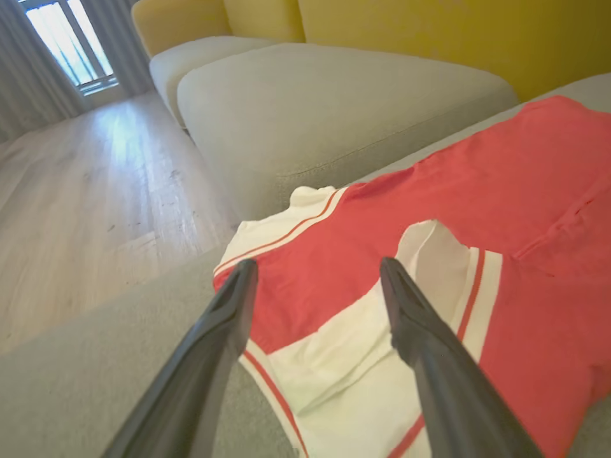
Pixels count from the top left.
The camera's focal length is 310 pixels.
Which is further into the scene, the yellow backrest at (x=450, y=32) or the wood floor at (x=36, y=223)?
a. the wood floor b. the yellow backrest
a
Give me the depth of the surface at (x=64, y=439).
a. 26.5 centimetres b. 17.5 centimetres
b
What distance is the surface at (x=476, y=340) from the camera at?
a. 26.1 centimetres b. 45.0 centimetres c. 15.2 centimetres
c
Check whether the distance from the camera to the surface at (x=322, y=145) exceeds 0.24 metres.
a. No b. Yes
b
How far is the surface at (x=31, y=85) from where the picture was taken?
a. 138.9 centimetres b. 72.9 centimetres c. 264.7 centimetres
c
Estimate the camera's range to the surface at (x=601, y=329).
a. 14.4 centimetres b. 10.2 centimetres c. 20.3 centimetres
a
